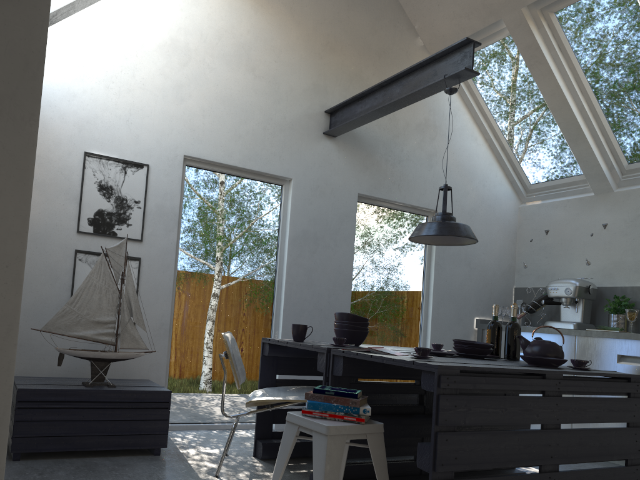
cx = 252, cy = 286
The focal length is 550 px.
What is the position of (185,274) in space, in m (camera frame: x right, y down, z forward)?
(-0.53, -0.09, 4.32)

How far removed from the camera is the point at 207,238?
4407 millimetres

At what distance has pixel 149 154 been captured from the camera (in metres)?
4.11

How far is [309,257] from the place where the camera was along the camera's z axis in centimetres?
473

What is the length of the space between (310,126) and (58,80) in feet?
6.85

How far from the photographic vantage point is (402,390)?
316 centimetres

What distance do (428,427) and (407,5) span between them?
4087 mm

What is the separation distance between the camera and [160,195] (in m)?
4.14

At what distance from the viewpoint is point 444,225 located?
11.1 feet

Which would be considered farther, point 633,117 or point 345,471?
point 633,117

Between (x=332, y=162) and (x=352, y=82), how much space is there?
0.79m

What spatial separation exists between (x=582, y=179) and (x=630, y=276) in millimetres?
1086

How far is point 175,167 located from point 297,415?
2402mm

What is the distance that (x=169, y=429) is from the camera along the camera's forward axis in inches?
165

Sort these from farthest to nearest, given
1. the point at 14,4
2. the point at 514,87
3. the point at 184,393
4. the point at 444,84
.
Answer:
the point at 514,87 > the point at 184,393 > the point at 444,84 > the point at 14,4

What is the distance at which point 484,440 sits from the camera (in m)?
2.36

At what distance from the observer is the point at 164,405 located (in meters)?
3.48

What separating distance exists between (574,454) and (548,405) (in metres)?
0.32

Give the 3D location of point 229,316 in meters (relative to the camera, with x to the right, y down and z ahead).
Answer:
(-0.19, 0.25, 4.48)

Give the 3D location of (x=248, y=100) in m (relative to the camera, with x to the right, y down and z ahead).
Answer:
(-0.02, -1.53, 4.48)

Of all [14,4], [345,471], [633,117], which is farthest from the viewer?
[633,117]

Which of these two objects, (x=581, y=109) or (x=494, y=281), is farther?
(x=494, y=281)

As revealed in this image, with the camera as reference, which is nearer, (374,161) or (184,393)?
(184,393)
